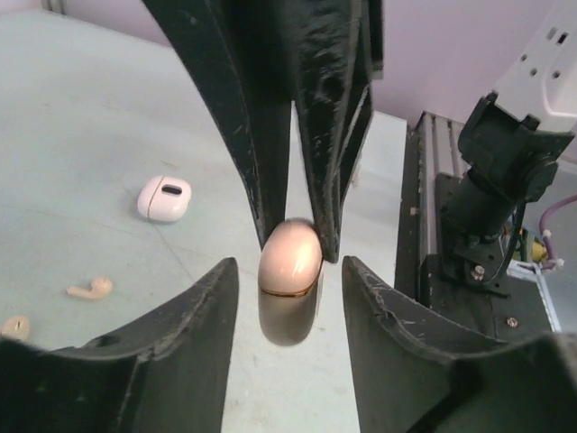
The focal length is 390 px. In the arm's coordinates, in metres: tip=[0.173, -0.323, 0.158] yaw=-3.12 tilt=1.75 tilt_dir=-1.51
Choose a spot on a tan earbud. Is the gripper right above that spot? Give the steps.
Tan earbud: at (100, 289)
Spot straight below the gripper: (244, 426)
Error right in the image ~ -0.118 m
Error up in the image ~ 0.086 m
Image right, in the arm's axes = (cos(yaw), sin(yaw)) = (cos(-3.12), sin(-3.12)) = (-1.000, -0.022)
Image up, in the arm's axes = (-sin(yaw), cos(yaw)) = (0.022, -1.000)
Move = error right * image right + error up * image up = -0.118 * (-1.000, -0.022) + 0.086 * (0.022, -1.000) = (0.120, -0.083) m
New position = tip + move = (0.173, -0.323) + (0.120, -0.083) = (0.293, -0.406) m
Length of the move = sqrt(0.120**2 + (-0.083)**2) = 0.146 m
Lined up (within 0.02 m)? 0.146 >= 0.02, so no
